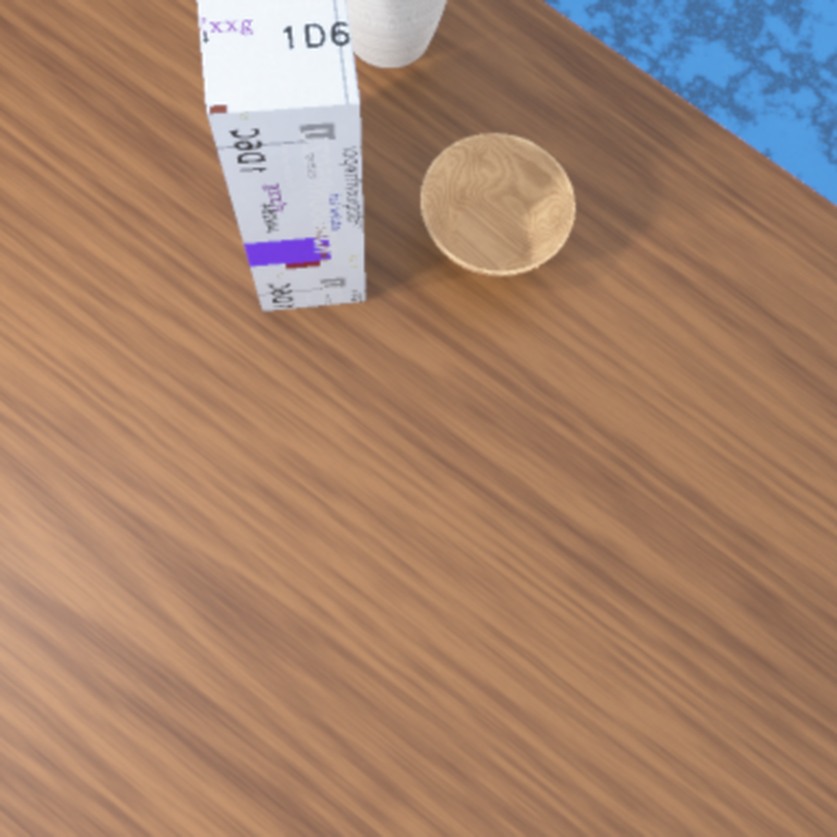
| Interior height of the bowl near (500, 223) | 0.039 meters |
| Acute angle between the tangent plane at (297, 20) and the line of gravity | 90° |
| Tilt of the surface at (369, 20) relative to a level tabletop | 83° |
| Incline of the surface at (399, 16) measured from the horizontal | 84° |
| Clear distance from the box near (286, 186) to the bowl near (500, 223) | 0.035 meters |
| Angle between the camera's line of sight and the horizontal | 74° |
